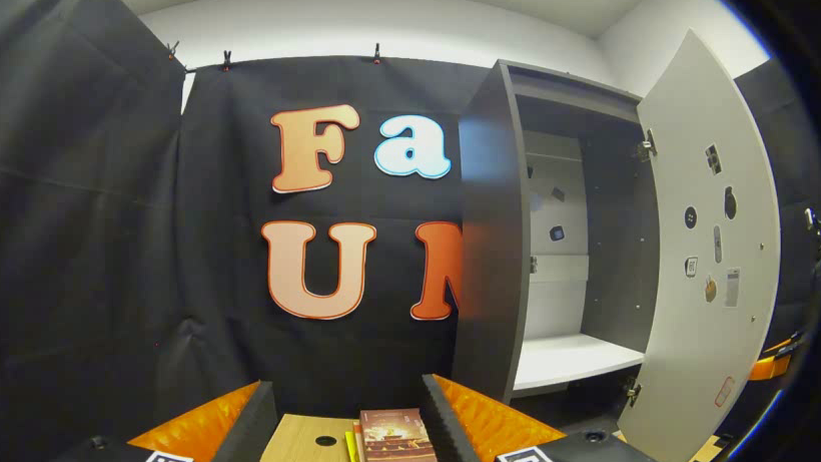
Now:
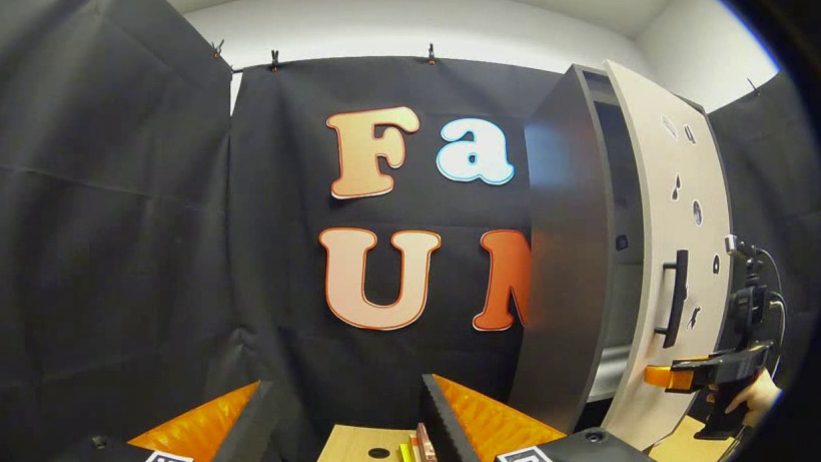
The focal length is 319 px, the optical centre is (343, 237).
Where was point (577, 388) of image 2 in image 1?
[504, 375]
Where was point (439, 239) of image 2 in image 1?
[374, 230]
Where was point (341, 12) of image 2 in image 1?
[298, 12]
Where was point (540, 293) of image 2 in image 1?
[471, 282]
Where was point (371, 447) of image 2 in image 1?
[318, 435]
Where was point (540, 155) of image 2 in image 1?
[471, 150]
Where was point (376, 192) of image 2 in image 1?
[316, 187]
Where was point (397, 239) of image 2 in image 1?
[335, 231]
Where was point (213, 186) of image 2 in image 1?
[162, 183]
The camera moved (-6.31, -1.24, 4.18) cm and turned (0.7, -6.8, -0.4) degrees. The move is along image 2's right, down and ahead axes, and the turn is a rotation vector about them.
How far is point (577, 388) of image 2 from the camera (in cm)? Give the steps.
Same point in image 1: (504, 375)
Lens distortion: too large to triangulate
Estimated depth ≈ 36.2 cm
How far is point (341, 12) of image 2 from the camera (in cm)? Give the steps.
Same point in image 1: (298, 12)
Lens distortion: too large to triangulate
Estimated depth ≈ 121.5 cm
